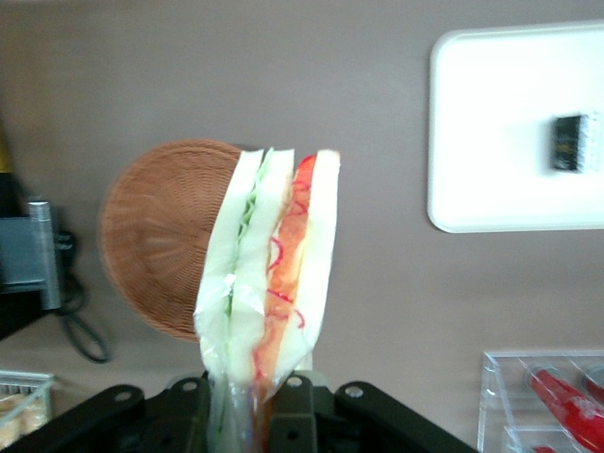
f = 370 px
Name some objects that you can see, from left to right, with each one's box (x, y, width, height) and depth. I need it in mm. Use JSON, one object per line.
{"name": "wire basket", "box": [0, 371, 55, 78], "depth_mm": 633}
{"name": "brown wicker basket", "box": [99, 140, 142, 201], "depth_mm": 549}
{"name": "white tray", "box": [428, 22, 176, 210], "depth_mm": 491}
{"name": "clear plastic container", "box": [478, 351, 126, 102], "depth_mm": 587}
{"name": "red bottle", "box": [529, 368, 75, 85], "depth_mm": 469}

